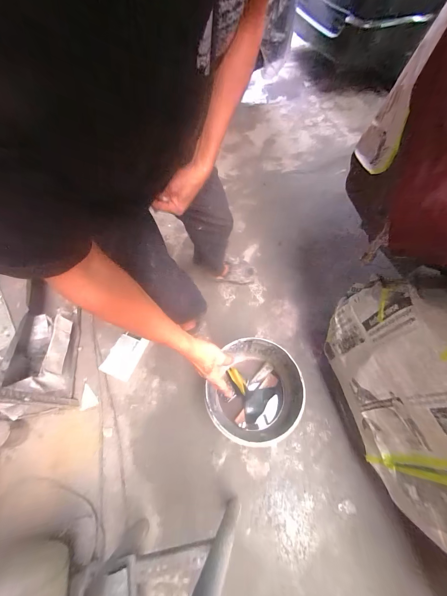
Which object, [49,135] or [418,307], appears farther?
[418,307]

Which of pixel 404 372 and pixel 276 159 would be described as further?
pixel 276 159

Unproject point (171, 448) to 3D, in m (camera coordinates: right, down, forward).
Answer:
(-0.213, 0.618, 0.967)

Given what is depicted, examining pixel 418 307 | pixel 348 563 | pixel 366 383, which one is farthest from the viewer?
pixel 348 563

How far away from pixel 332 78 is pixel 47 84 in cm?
251.7

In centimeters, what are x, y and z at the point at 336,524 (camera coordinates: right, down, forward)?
(39.5, 79.0, 82.3)

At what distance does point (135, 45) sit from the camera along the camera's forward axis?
0.320 m

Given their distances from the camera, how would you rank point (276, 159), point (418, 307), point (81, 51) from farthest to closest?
point (276, 159), point (418, 307), point (81, 51)

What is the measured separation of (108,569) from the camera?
0.555 metres

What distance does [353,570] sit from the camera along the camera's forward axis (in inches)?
30.65

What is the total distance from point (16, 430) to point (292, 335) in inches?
47.45

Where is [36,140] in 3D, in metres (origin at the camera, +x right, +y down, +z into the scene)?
(-0.232, -0.194, 0.291)

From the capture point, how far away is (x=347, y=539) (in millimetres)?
809

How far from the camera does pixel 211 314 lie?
1.242 meters

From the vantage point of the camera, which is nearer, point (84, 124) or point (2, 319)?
point (84, 124)

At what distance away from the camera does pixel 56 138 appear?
309mm

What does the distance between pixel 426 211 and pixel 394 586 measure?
1131 mm

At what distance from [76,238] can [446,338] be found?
69.9 cm

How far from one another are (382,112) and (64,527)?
1630mm

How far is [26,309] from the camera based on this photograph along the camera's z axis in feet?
2.877

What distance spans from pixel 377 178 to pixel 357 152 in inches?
5.37

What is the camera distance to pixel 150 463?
943 mm

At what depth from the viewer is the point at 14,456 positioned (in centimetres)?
91.3
